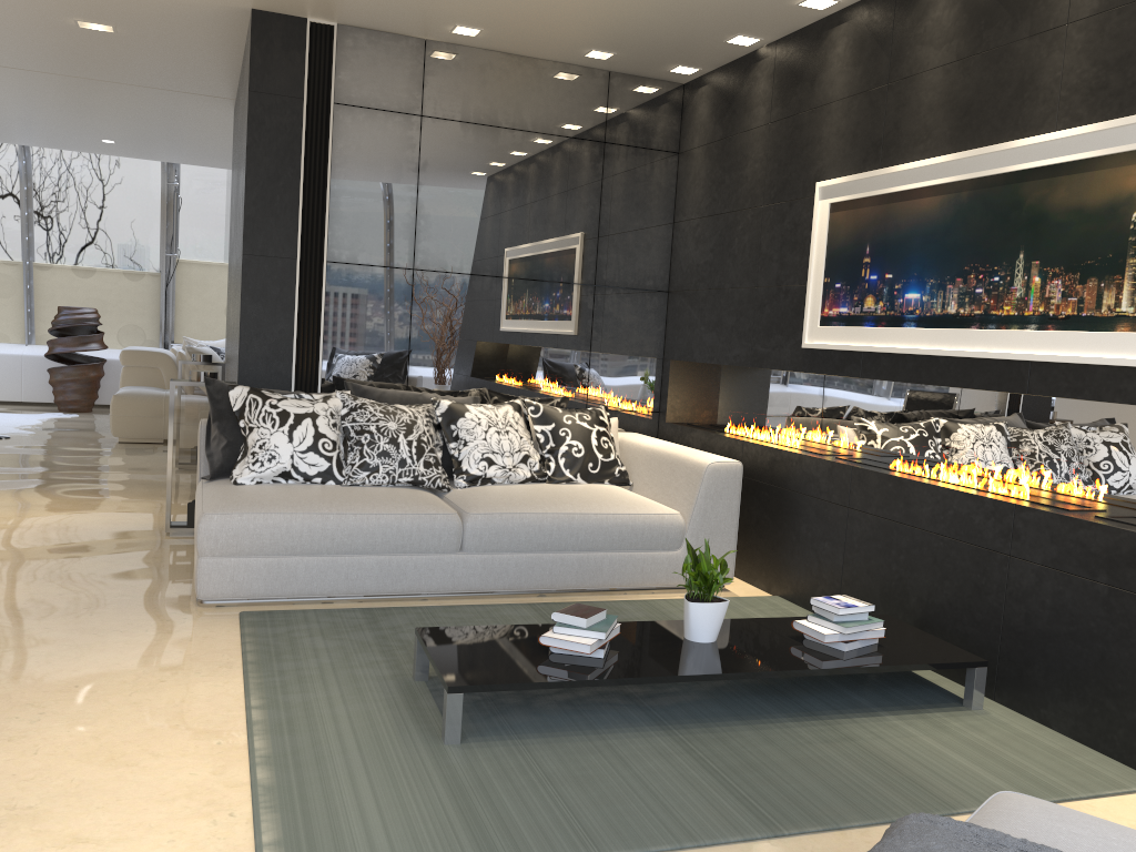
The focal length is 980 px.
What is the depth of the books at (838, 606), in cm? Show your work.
Edge pixels: (811, 604), (873, 604)
Actual size: about 23.2 cm
Size in the image = 873 - 811 = 62 px
Distance = focal length * actual size / size in the image = 980 * 23.2 / 62 = 366.7 cm
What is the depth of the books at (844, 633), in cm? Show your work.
Edge pixels: (793, 627), (885, 630)
Actual size: about 34.3 cm
Size in the image = sqrt((885 - 793)^2 + (630 - 627)^2) = 92 px
Distance = focal length * actual size / size in the image = 980 * 34.3 / 92 = 365.4 cm
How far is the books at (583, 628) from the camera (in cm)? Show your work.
Edge pixels: (542, 633), (618, 633)
Actual size: about 26.3 cm
Size in the image = 618 - 542 = 76 px
Distance = focal length * actual size / size in the image = 980 * 26.3 / 76 = 339.1 cm
